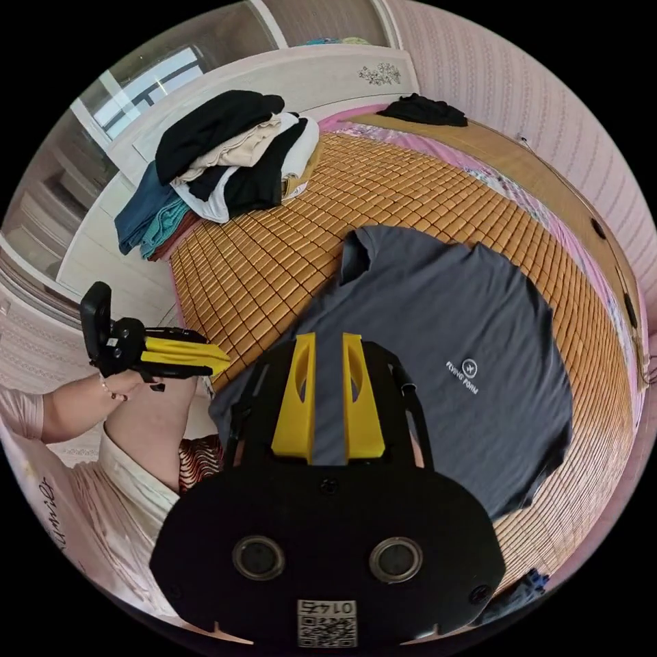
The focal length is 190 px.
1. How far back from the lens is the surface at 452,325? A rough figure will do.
The depth of the surface at 452,325 is 0.25 metres.
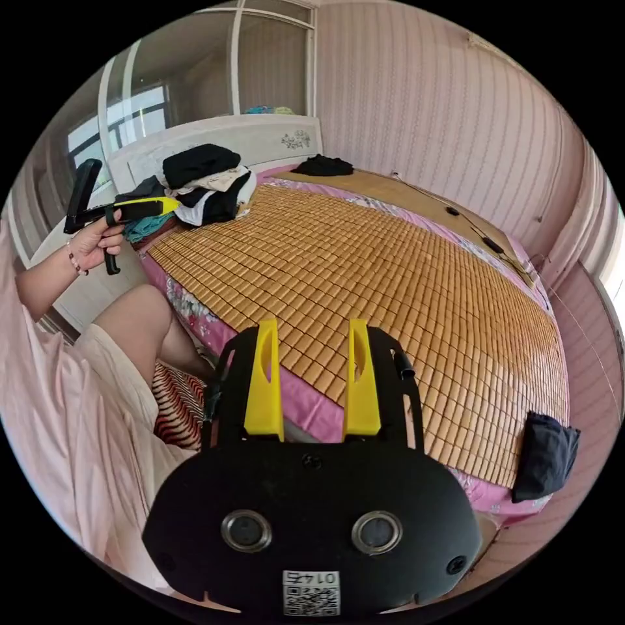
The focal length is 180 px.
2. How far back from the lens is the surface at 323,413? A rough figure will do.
The depth of the surface at 323,413 is 0.28 metres.
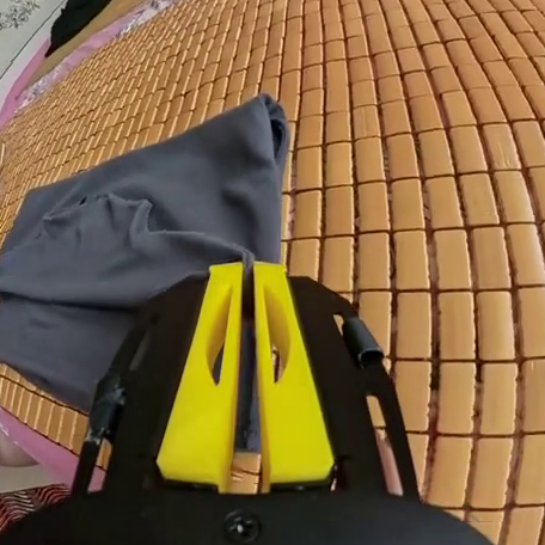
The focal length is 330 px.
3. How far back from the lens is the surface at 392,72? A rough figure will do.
The depth of the surface at 392,72 is 0.26 metres.
